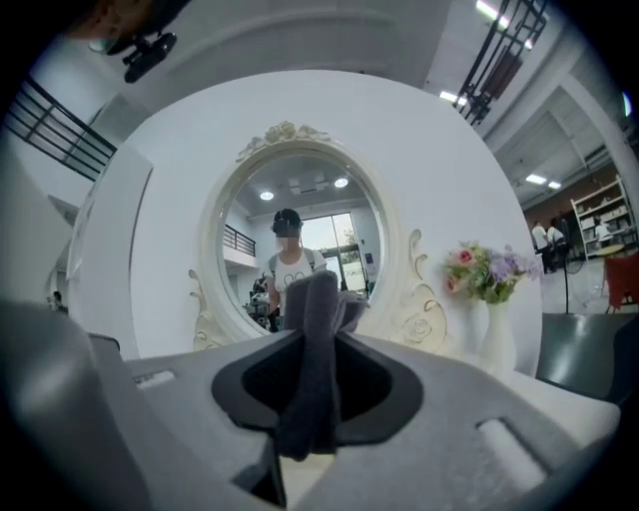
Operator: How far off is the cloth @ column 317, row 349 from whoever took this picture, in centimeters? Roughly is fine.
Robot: Its depth is about 10 centimeters.
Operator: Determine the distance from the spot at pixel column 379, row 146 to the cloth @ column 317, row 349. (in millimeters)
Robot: About 553 millimeters.
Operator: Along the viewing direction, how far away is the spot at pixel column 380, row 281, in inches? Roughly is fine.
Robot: The camera is 13 inches from the spot at pixel column 380, row 281.
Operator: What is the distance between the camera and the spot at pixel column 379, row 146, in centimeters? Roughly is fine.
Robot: Roughly 40 centimeters from the viewpoint.
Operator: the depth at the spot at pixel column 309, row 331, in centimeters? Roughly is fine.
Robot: About 10 centimeters from the camera.
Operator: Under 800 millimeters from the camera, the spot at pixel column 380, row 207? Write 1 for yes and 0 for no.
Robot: 1
